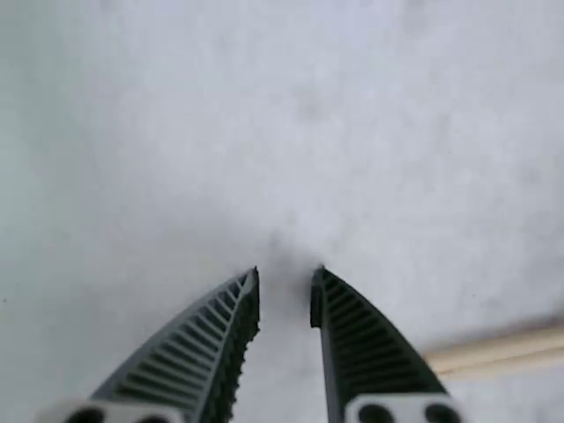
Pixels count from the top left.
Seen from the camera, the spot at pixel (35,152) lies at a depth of 148 mm.
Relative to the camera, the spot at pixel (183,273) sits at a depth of 152 mm.
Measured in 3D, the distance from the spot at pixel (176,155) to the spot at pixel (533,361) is 145 mm.
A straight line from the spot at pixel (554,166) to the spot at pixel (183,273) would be 135 mm long.
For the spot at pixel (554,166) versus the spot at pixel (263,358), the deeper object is the spot at pixel (263,358).
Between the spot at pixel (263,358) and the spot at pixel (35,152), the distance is 116 mm.
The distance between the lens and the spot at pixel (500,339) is 143 mm.
